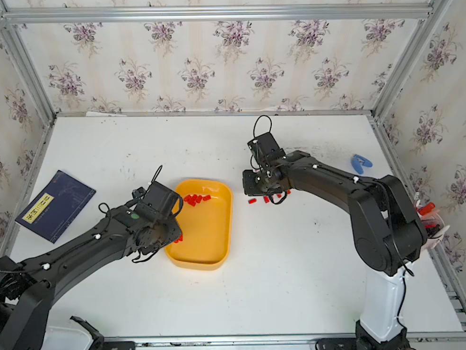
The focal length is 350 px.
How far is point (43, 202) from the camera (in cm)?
97.6
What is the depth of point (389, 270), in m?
0.53
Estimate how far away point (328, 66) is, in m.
1.14
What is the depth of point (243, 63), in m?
1.12
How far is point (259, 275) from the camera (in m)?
0.87
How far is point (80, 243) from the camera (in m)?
0.53
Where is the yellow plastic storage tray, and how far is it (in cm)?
(206, 244), 91.2 cm
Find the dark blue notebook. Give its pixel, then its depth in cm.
(58, 205), 98.2 cm
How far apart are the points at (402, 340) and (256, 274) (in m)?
0.33
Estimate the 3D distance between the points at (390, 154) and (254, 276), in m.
0.66
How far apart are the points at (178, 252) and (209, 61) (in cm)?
59.7
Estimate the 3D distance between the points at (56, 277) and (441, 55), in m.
1.10
